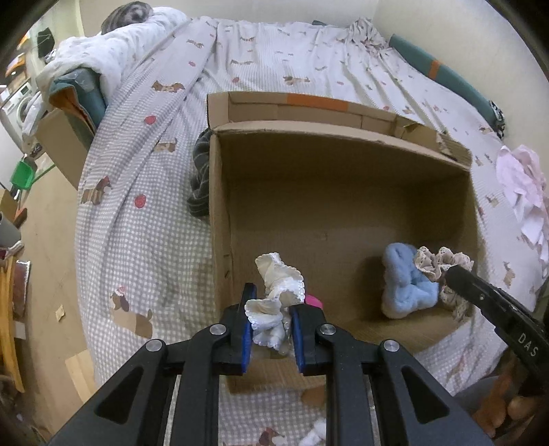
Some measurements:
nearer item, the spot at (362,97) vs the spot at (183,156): the spot at (183,156)
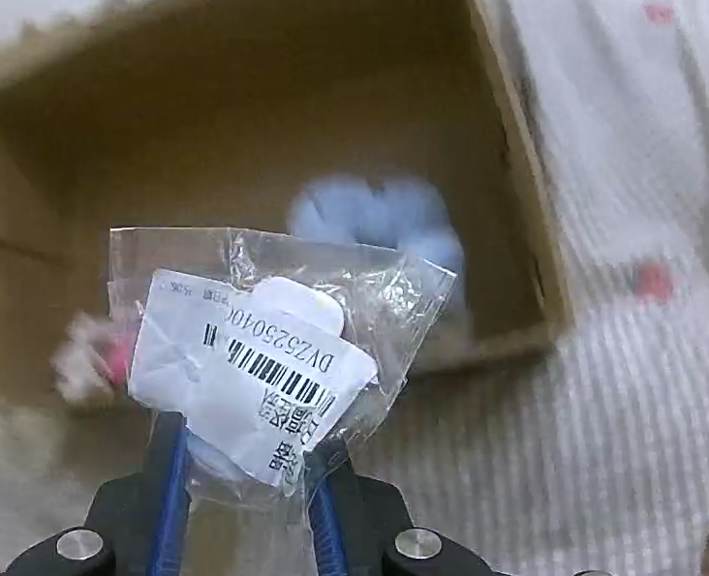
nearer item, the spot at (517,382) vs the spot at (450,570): the spot at (450,570)
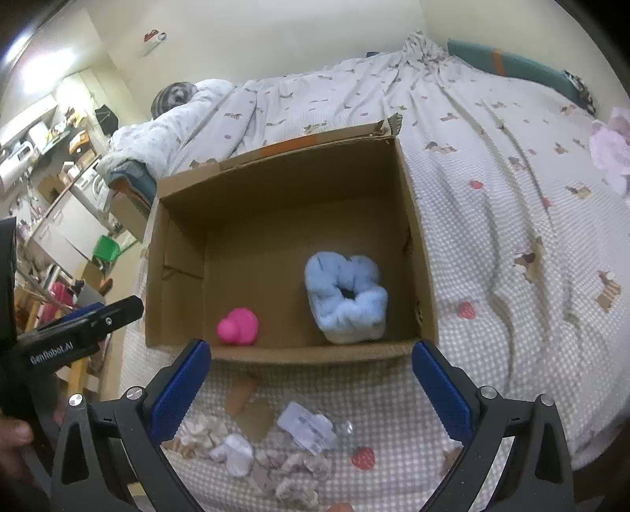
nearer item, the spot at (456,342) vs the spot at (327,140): the spot at (456,342)
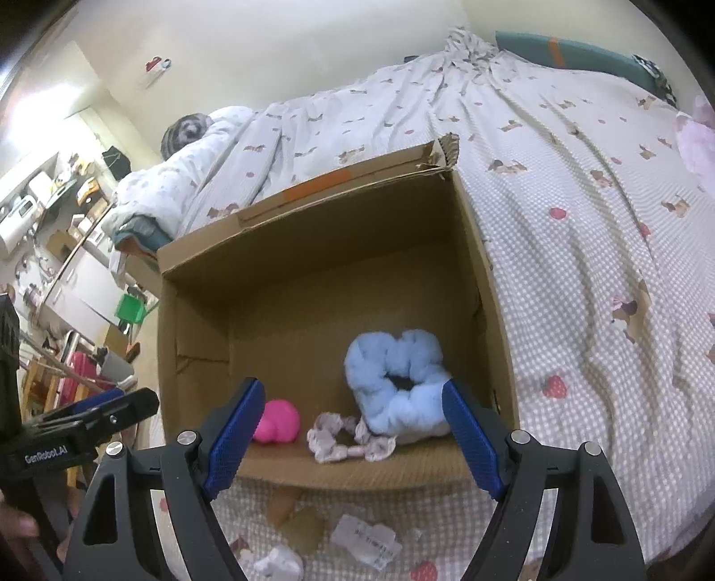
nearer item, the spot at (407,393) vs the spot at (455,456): the spot at (455,456)
